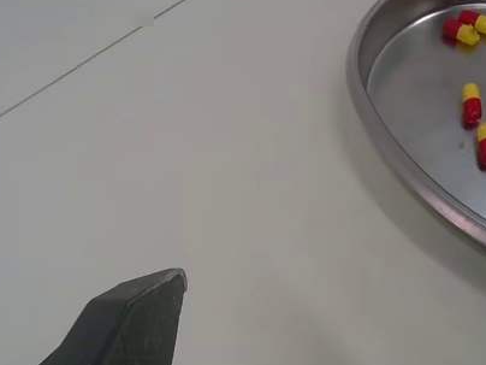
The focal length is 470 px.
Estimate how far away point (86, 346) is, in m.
0.065
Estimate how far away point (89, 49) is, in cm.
29.7
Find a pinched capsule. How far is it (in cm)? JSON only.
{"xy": [456, 30], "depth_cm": 23.2}
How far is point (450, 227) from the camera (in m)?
0.182
